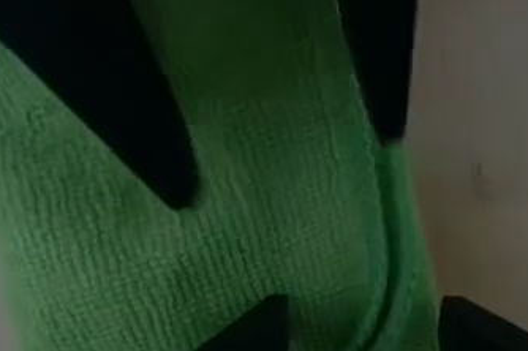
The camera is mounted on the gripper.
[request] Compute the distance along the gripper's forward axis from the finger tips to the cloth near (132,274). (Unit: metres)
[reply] 0.020
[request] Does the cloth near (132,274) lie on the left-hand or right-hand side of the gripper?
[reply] left
